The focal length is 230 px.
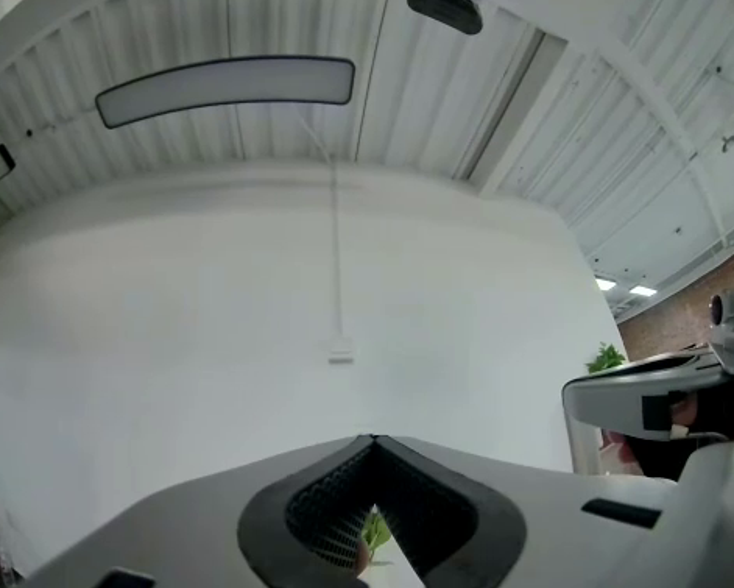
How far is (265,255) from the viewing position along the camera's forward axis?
3.240 ft

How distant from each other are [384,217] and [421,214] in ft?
0.780

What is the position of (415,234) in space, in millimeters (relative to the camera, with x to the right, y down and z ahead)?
(251, -313, 1205)

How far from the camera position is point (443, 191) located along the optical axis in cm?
148.8

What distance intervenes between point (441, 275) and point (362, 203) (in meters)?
0.584

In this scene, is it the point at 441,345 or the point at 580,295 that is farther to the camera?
the point at 580,295

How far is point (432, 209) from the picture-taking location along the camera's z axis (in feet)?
4.436

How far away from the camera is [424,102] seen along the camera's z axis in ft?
3.800

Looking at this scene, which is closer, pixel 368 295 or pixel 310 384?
pixel 310 384

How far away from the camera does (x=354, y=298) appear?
0.950m

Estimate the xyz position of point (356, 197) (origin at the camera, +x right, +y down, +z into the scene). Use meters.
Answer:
(-0.062, -0.545, 1.285)

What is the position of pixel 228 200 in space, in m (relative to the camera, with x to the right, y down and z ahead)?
(-0.738, -0.512, 1.131)

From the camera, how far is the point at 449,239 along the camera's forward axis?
4.073 ft

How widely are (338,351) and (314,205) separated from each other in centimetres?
79.7

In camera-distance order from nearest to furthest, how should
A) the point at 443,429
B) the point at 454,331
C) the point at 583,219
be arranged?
the point at 443,429
the point at 454,331
the point at 583,219

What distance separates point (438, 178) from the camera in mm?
1567

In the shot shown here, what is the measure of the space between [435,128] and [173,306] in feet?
5.544

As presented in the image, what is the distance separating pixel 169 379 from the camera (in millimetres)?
658

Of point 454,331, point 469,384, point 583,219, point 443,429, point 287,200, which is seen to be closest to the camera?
point 443,429

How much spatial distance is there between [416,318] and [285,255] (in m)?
0.628

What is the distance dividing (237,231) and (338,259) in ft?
1.671

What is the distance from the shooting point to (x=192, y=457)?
1.801 feet

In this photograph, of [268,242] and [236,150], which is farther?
[236,150]
